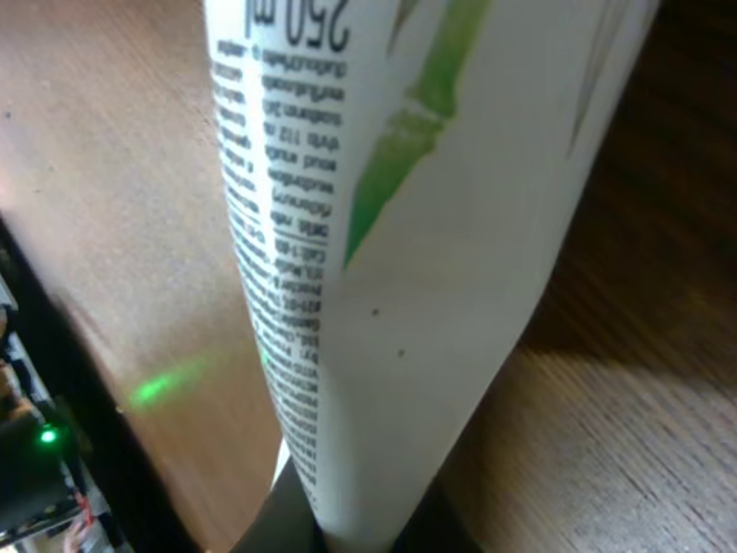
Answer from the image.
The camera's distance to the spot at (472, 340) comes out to 6.4 cm.
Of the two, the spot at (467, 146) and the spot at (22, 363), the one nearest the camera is the spot at (467, 146).
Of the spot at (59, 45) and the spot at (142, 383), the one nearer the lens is the spot at (59, 45).
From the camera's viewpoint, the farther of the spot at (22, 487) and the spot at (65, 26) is the spot at (22, 487).
